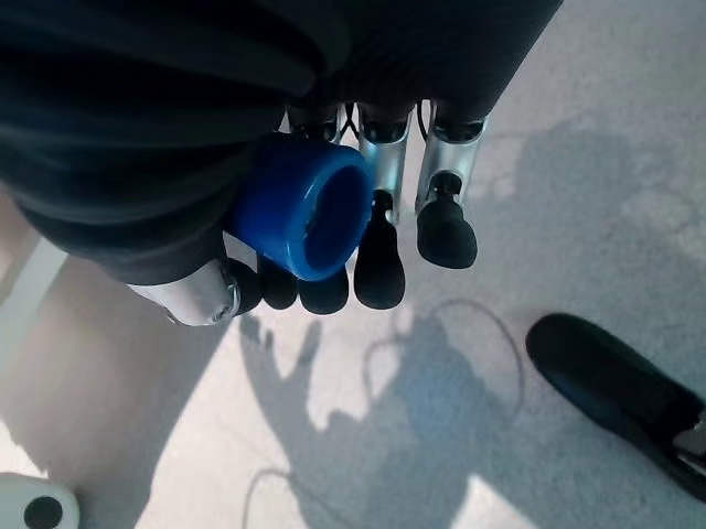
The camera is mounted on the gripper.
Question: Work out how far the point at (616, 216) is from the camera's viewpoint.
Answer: 0.351m

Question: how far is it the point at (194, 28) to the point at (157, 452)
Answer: 0.510m

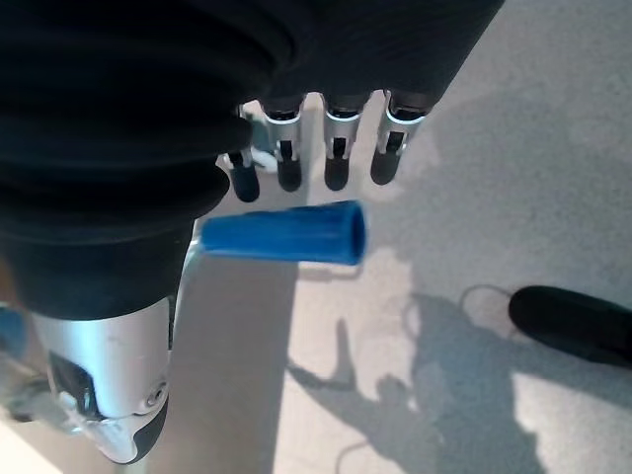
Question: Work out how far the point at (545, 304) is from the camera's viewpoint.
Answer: 0.368m

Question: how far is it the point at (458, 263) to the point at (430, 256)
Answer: 0.038m

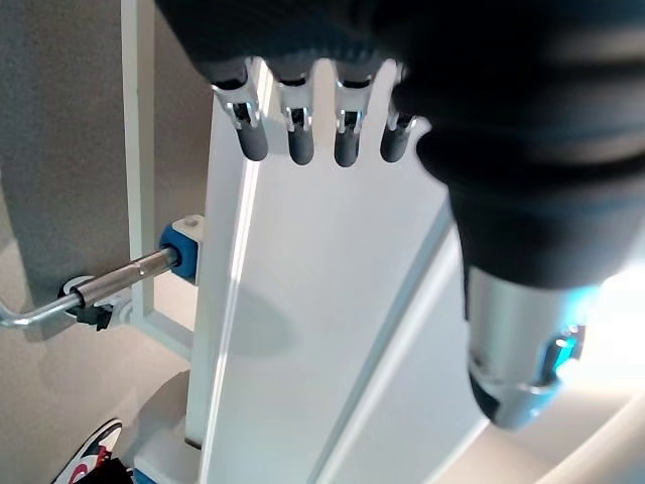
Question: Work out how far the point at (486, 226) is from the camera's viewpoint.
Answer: 0.057m

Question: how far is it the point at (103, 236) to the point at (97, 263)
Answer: 0.057m

